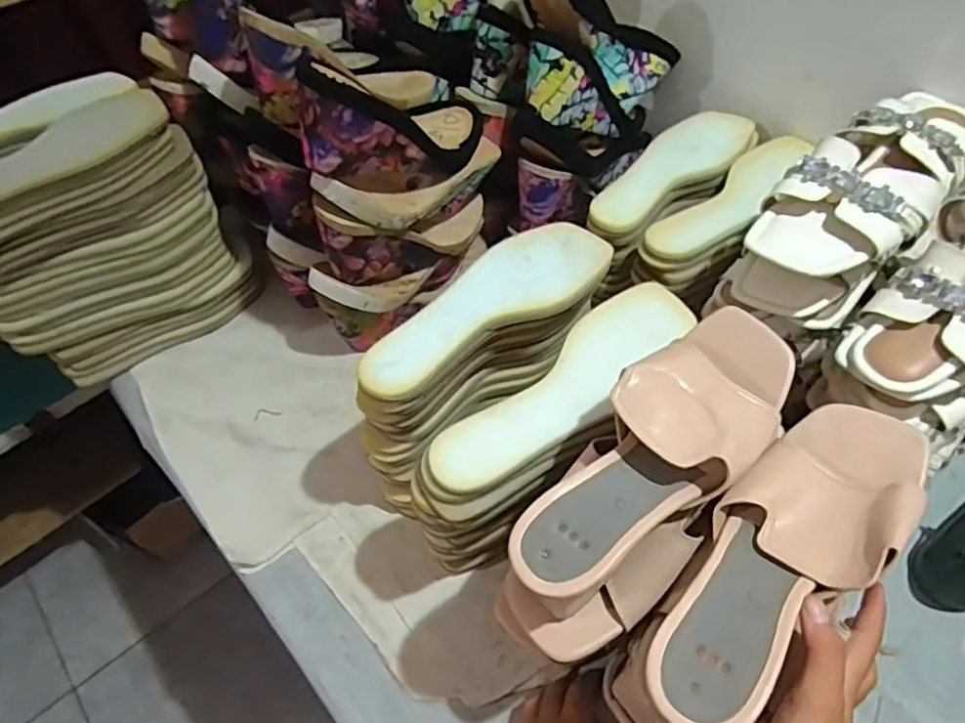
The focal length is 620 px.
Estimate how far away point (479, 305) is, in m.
0.503
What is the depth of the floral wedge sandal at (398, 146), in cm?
59.9
